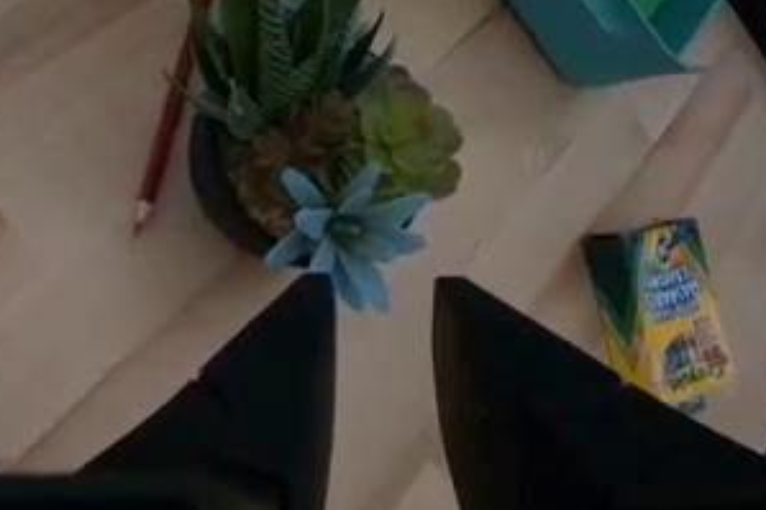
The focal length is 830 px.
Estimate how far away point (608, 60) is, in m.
0.464
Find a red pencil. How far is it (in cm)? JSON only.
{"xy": [152, 178], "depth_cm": 35.4}
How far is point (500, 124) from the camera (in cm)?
47.0
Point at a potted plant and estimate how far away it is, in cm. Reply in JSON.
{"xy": [324, 139], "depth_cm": 28.3}
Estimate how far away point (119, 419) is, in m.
0.327
